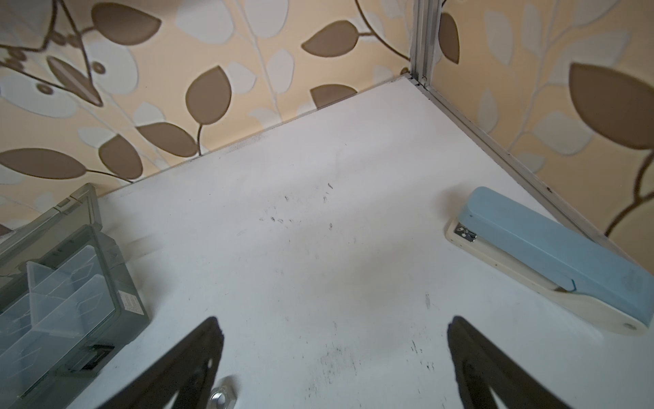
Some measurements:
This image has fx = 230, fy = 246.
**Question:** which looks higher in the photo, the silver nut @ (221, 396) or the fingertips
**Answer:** the fingertips

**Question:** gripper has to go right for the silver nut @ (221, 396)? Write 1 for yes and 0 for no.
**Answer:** 0

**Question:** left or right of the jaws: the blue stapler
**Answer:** right

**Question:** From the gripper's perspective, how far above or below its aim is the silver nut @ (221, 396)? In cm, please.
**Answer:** 17.9 down

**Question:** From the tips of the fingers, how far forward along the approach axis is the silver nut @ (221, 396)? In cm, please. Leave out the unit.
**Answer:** 6.0

